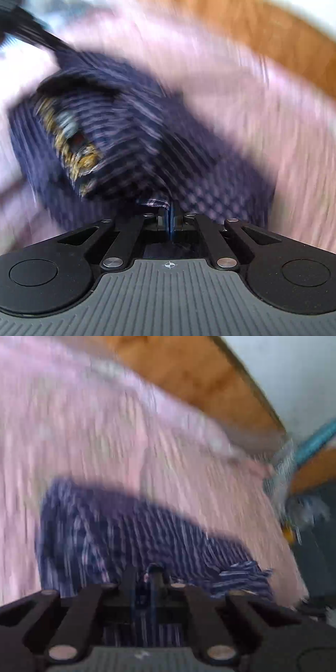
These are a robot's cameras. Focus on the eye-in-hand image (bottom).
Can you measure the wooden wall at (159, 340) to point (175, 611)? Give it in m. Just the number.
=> 0.496
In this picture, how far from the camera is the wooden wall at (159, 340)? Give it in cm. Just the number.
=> 44.6
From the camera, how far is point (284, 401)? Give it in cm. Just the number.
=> 83.0
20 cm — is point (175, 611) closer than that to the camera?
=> Yes.
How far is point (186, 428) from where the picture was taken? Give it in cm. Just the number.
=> 63.8
